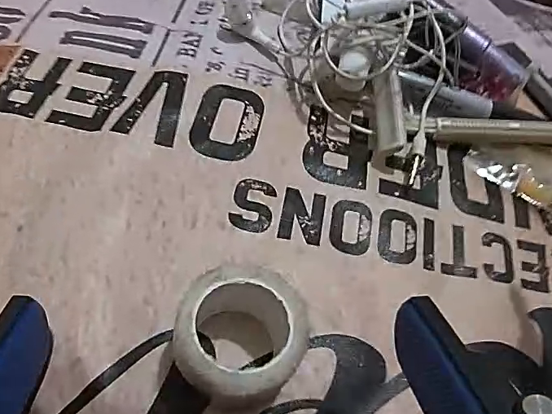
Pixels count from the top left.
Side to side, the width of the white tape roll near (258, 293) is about 4 cm.
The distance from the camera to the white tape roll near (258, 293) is 14 cm.
